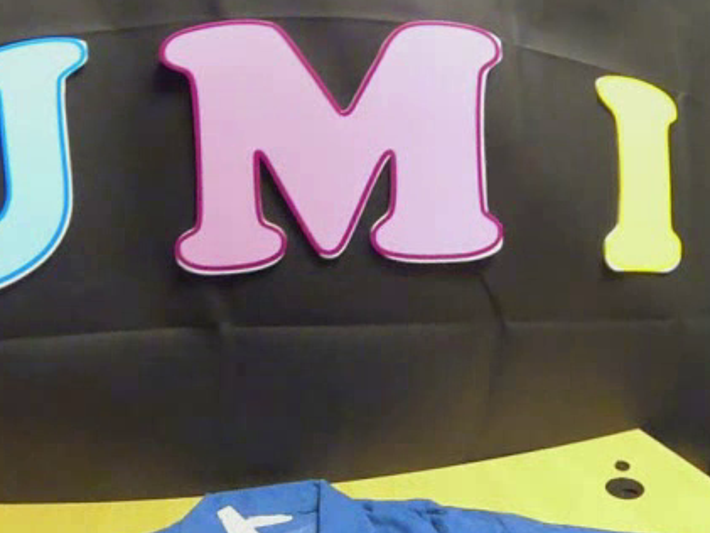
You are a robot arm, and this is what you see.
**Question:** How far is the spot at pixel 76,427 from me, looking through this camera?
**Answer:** 56.8 centimeters

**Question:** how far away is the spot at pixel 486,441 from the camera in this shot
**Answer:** 70.1 centimeters

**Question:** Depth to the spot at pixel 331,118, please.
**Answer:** 56.9 centimeters

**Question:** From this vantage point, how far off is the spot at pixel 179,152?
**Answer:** 54.7 centimeters

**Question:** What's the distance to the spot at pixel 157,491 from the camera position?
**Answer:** 60.8 centimeters

